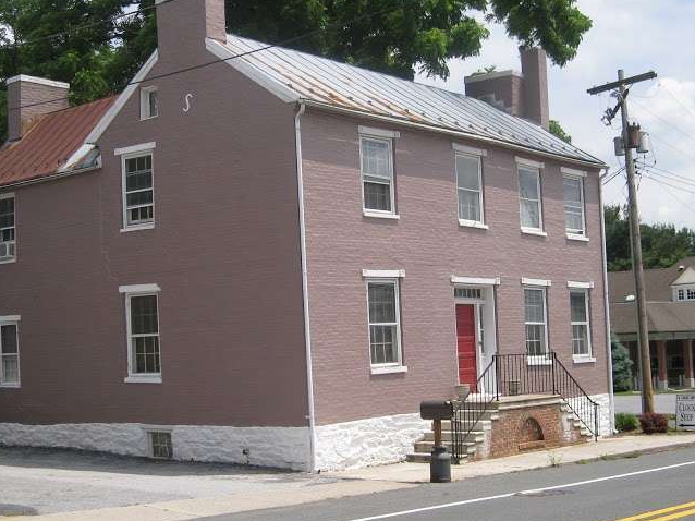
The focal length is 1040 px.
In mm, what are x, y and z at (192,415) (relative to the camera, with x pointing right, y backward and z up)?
(-3040, -20439, -3039)

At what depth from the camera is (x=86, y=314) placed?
897 inches

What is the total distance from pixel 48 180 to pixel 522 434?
1193 cm

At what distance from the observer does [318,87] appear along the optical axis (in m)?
20.5

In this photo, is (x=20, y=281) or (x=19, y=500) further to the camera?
(x=20, y=281)

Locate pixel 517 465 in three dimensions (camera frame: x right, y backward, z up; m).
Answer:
(3.14, -19.32, -3.79)

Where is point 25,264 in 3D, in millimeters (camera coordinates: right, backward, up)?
(-7535, -24376, -89)

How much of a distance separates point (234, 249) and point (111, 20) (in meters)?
18.5

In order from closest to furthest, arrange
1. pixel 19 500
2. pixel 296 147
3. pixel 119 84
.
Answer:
pixel 19 500 → pixel 296 147 → pixel 119 84

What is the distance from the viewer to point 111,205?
2240cm

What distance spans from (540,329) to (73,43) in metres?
19.9

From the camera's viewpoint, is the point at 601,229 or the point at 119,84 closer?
the point at 601,229

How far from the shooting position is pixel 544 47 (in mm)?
37224

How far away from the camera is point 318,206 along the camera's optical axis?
19319 millimetres

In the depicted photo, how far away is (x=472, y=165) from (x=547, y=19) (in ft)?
47.6

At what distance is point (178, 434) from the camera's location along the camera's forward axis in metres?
20.7

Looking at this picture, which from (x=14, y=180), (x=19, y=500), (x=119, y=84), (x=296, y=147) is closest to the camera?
(x=19, y=500)

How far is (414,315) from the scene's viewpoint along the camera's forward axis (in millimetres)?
21178

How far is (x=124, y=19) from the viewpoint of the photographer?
34975mm

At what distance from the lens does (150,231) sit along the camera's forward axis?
2147cm

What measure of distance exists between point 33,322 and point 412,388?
362 inches

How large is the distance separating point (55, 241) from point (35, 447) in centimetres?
470

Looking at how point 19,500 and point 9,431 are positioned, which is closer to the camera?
point 19,500
